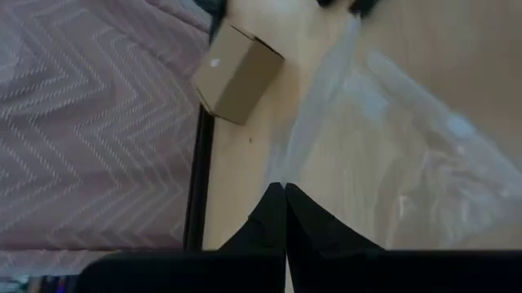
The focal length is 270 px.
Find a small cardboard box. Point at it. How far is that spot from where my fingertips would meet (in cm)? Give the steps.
Where the fingertips would meet: at (287, 194), depth ≈ 11.0 cm
Small cardboard box: at (236, 72), depth ≈ 31.0 cm
Ahead = object depth - fingertip depth = 31.0 - 11.0 = 20.0 cm
Right of the fingertips ≈ -4.0 cm
Down from the fingertips ≈ -10.8 cm
Distance = √(ahead² + right² + down²) = √(20.0² + (-4.0)² + (-10.8)²) = 23.1 cm
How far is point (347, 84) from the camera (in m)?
0.247
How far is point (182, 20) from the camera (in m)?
1.204
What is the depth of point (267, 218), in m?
0.073
